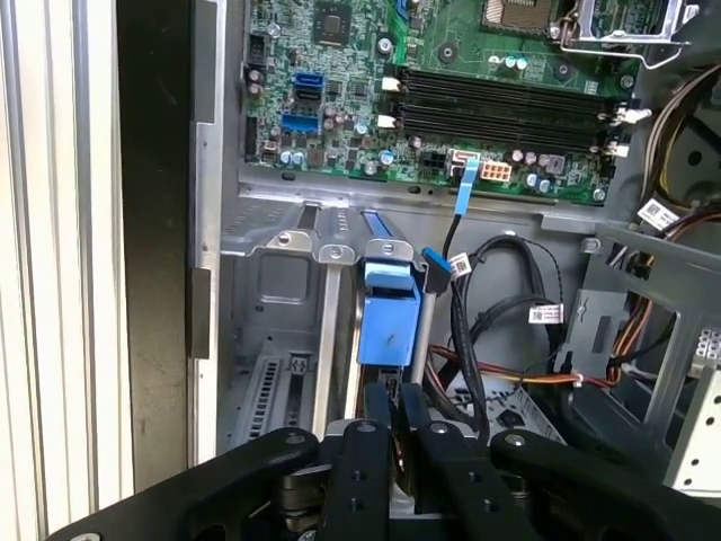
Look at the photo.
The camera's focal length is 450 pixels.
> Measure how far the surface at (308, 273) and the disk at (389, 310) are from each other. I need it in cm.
16.8
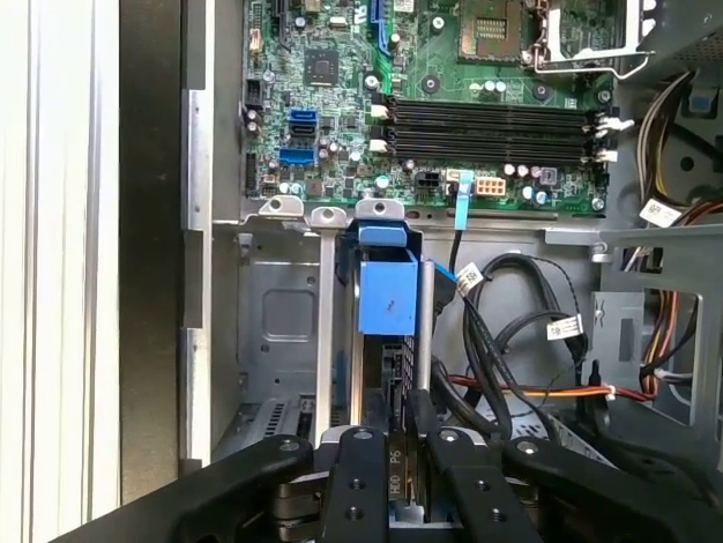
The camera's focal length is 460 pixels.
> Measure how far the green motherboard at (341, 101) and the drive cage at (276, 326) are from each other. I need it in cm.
15.7
